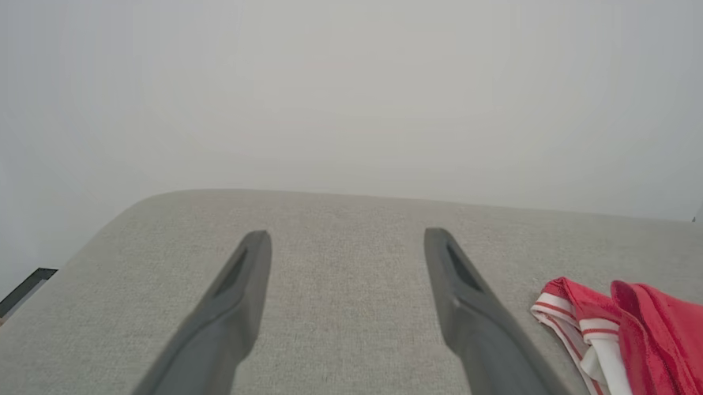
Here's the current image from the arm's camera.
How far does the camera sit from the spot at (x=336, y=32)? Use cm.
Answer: ~61.1cm
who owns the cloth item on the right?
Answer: Can't tell who owns it from the photo.
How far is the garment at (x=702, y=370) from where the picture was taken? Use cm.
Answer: ~22.8cm
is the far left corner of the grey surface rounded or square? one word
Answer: Rounded
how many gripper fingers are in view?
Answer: There are two gripper fingers in view.
